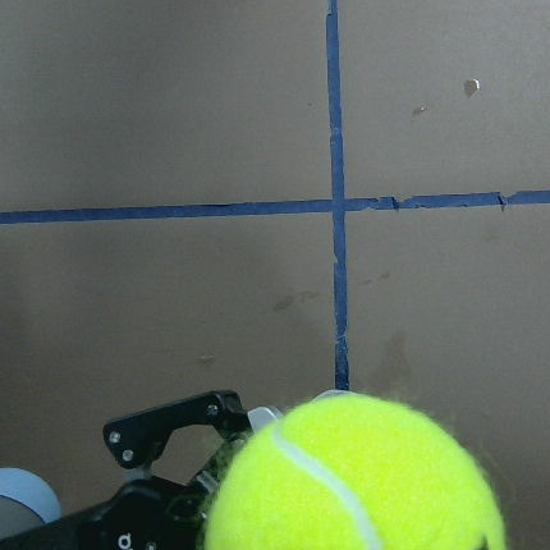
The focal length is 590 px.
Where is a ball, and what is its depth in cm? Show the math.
Location: (352, 490)
Endpoints: (220, 487), (489, 487)
Size in the image = 489 − 220 = 269 px
Physical size ≈ 7.1 cm
Depth = focal length × physical size / size in the image = 590 × 7.1 / 269 = 15.6 cm
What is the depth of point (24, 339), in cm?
49.6
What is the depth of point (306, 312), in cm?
47.1
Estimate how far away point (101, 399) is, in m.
0.483
